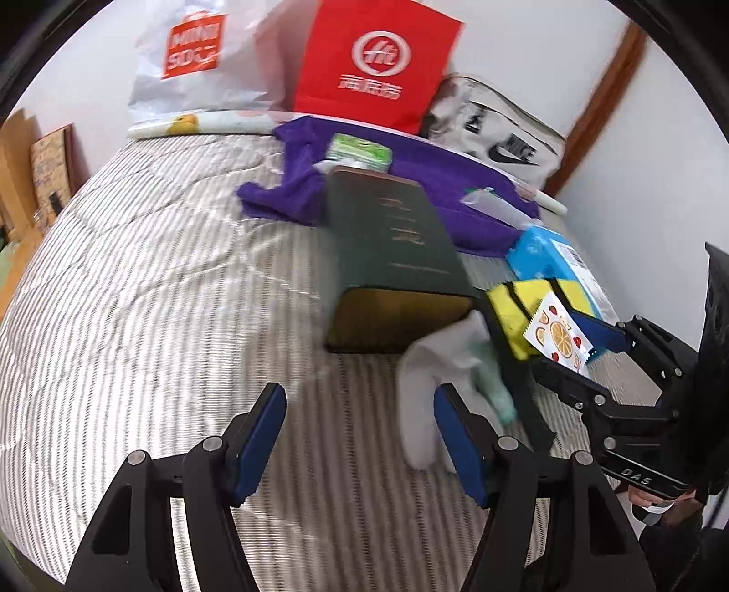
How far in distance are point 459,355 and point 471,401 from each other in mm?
32

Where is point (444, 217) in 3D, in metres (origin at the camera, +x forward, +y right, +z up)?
(0.238, 0.077, 0.090)

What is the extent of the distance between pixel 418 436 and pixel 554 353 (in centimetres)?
10.1

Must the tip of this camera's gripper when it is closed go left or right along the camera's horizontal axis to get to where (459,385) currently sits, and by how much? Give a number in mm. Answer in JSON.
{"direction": "right", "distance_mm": 56}

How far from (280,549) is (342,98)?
529 mm

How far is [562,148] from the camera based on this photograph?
44.1 centimetres

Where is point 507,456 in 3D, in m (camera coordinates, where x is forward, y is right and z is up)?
(0.065, 0.042, -0.040)

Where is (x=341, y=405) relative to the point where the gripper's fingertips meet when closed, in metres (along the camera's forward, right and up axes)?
(0.020, -0.010, -0.015)

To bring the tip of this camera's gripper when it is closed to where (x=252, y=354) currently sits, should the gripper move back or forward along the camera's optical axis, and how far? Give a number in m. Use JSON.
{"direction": "forward", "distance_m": 0.021}

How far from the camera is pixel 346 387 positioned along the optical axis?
157mm

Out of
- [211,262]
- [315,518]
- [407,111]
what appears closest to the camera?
[315,518]

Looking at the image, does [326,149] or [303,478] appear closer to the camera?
[303,478]

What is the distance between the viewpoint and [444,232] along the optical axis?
0.165 m

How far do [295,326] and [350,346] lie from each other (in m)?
0.036

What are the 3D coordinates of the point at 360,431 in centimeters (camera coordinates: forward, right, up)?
(14.5, 0.0, -6.3)

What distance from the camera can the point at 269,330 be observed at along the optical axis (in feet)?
0.535

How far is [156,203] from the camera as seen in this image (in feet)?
0.652

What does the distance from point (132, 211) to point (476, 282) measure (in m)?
0.339

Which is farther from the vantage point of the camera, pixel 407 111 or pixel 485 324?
pixel 407 111

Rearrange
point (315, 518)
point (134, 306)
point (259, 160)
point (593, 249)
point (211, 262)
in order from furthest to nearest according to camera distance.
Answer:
point (593, 249) → point (259, 160) → point (211, 262) → point (134, 306) → point (315, 518)

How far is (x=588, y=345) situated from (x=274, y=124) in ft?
1.405

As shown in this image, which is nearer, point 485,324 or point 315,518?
point 315,518

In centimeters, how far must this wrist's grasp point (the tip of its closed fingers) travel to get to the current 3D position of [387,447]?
4.3

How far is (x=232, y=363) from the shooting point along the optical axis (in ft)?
0.476

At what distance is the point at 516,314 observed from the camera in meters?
0.194

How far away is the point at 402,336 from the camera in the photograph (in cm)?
16.1

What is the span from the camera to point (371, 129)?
0.334 m
